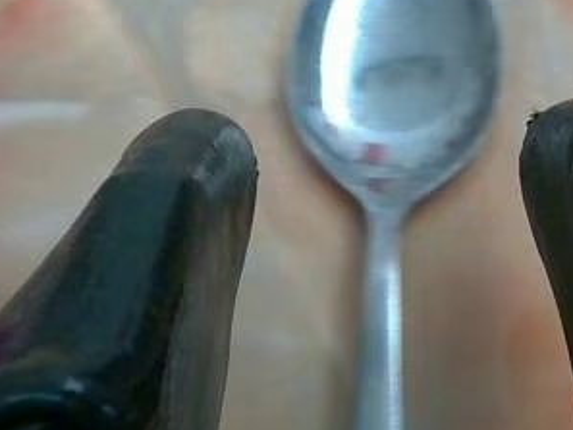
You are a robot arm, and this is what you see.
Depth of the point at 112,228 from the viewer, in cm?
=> Approximately 7 centimeters.
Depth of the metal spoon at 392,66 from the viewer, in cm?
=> Approximately 14 centimeters.
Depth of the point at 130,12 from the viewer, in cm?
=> Approximately 17 centimeters.
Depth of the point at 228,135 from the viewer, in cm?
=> Approximately 10 centimeters.
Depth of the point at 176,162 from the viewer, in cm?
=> Approximately 8 centimeters.
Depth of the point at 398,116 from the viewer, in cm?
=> Approximately 14 centimeters.
